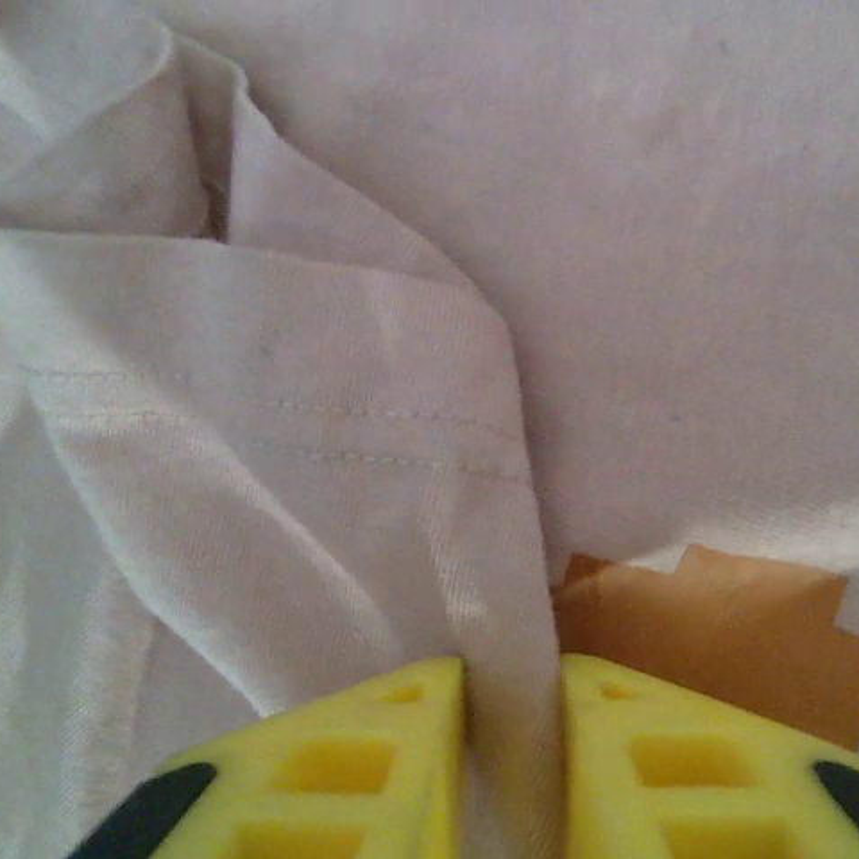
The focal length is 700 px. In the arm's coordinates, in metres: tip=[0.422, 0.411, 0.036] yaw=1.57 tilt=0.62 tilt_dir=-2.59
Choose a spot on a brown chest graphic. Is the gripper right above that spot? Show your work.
Brown chest graphic: at (718, 634)
Spot straight below the gripper: (513, 686)
Gap right in the image ≈ 0.026 m
Gap up in the image ≈ 0.007 m
Image right, in the arm's axes = (cos(yaw), sin(yaw)) = (cos(1.57), sin(1.57)) = (0.001, 1.000)
Image up, in the arm's axes = (-sin(yaw), cos(yaw)) = (-1.000, 0.001)
Move = gap right × image right + gap up × image up = 0.026 × (0.001, 1.000) + 0.007 × (-1.000, 0.001) = (-0.007, 0.026) m
Target = tip + move = (0.422, 0.411) + (-0.007, 0.026) = (0.415, 0.437) m
Distance to move = √((-0.007)² + 0.026²) = 0.027 m
Lined up (within 0.02 m)? 0.027 ≥ 0.02, so no
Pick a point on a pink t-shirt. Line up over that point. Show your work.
Pink t-shirt: at (380, 450)
Spot straight below the gripper: (513, 686)
Gap right in the image ≈ -0.017 m
Gap up in the image ≈ 0.032 m
Image right, in the arm's axes = (cos(yaw), sin(yaw)) = (cos(1.57), sin(1.57)) = (0.001, 1.000)
Image up, in the arm's axes = (-sin(yaw), cos(yaw)) = (-1.000, 0.001)
Move = gap right × image right + gap up × image up = -0.017 × (0.001, 1.000) + 0.032 × (-1.000, 0.001) = (-0.032, -0.017) m
Target = tip + move = (0.422, 0.411) + (-0.032, -0.017) = (0.390, 0.394) m
Distance to move = √((-0.032)² + (-0.017)²) = 0.036 m
Already lined up (within 0.02 m)? 0.036 ≥ 0.02, so no
